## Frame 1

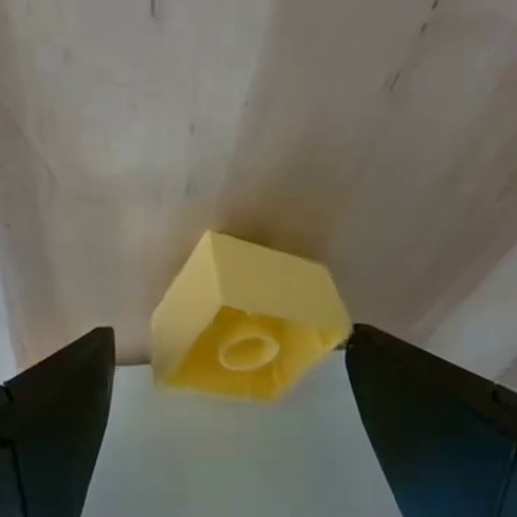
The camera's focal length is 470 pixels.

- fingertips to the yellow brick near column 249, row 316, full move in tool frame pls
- 0.1 inches to the right, 0.5 inches up, 0.3 inches back
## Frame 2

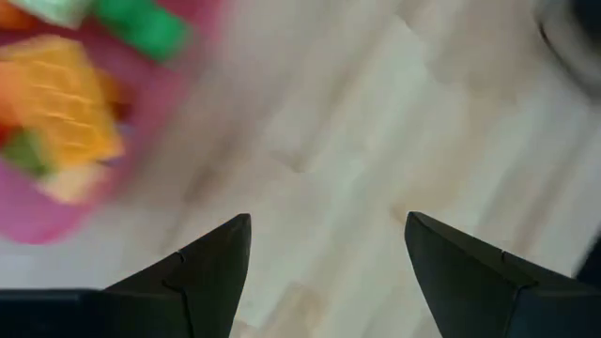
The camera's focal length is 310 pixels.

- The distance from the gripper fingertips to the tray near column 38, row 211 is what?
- 6.8 inches
